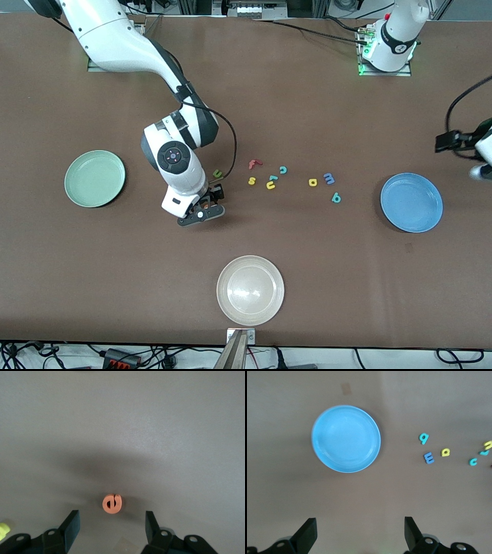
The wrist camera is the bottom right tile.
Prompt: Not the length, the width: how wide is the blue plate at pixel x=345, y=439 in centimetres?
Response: approximately 19.7 cm

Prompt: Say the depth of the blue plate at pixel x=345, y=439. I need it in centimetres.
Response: approximately 45.0 cm

